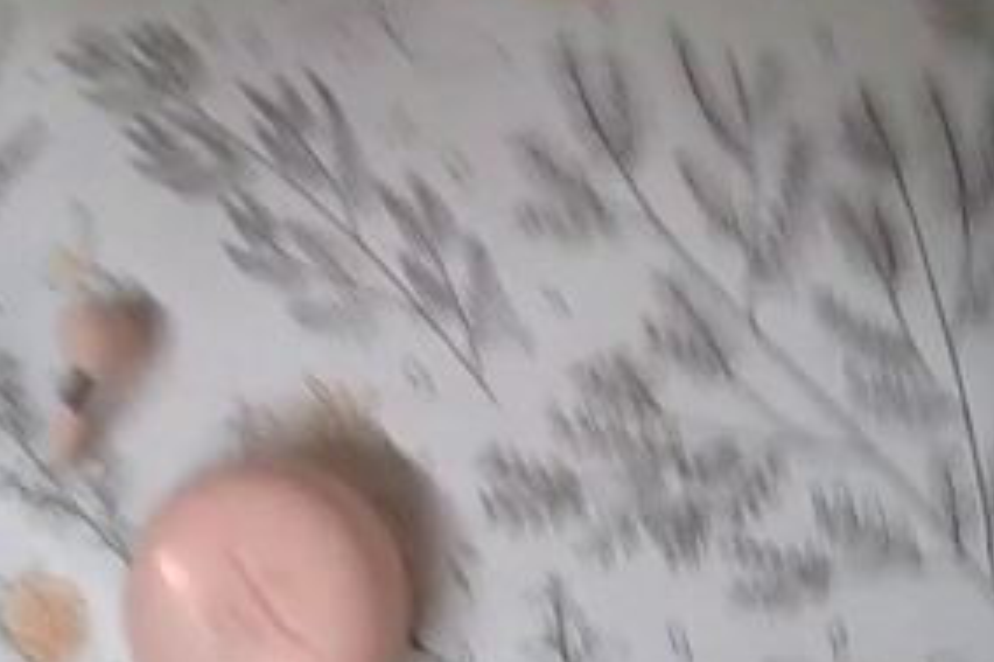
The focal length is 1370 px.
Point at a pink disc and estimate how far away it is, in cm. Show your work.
Location: (271, 576)
Edges: (127, 611), (411, 611)
Apparent size = 411 - 127 = 284 px
Physical size ≈ 4.9 cm
Depth = focal length · physical size / apparent size = 1370 · 4.9 / 284 = 23.6 cm
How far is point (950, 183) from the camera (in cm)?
21.1
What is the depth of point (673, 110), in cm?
22.8
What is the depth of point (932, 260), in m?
0.21
